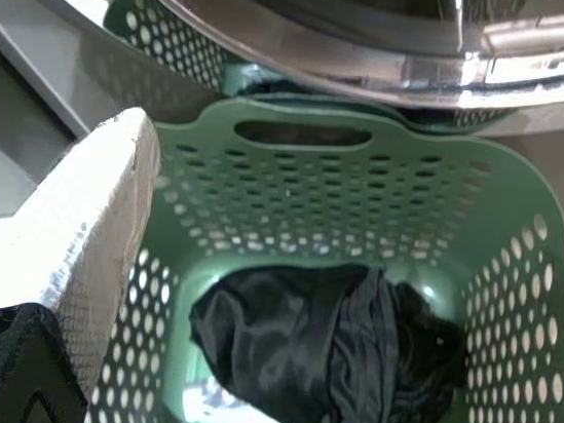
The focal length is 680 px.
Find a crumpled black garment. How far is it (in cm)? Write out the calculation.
Position in the image: (328, 355)
Edges: (227, 275), (437, 419)
Size in pixels = sqrt((437 - 227)^2 + (419 - 275)^2) = 255 px
Real size: about 25.4 cm
Distance from the camera = focal length * real size / size in pixels = 680 * 25.4 / 255 = 67.7 cm
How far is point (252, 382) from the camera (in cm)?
65.5
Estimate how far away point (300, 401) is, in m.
0.631
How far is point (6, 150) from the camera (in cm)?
60.7
